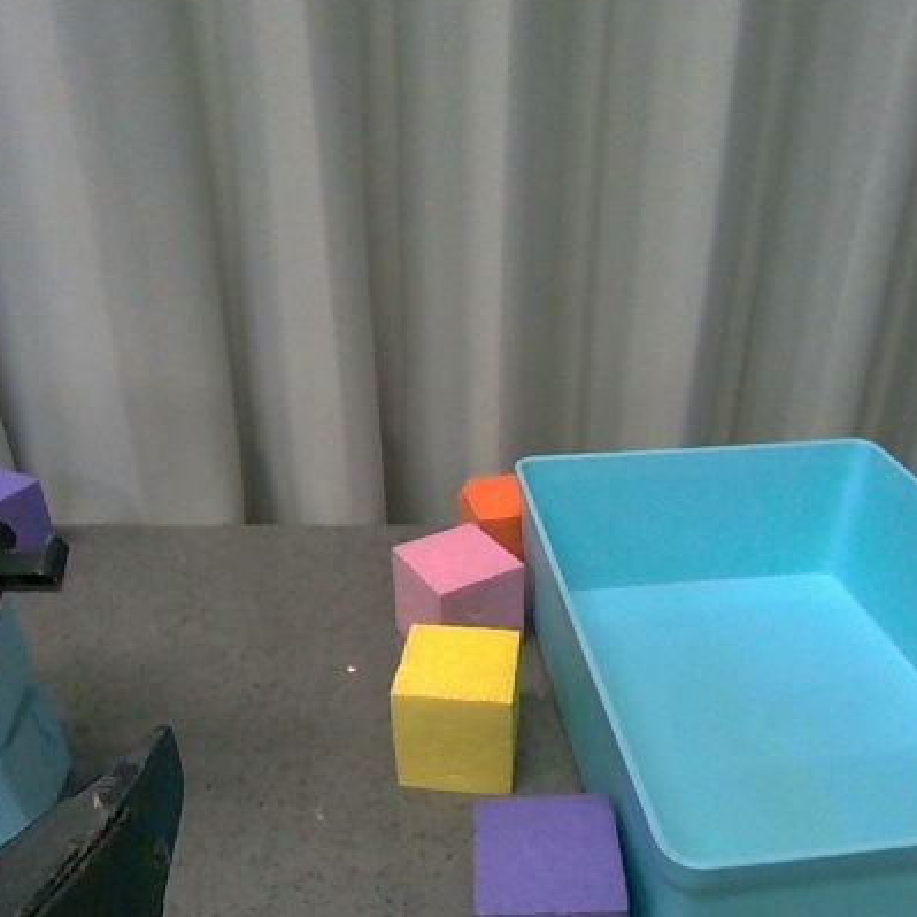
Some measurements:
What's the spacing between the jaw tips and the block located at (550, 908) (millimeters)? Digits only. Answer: 265
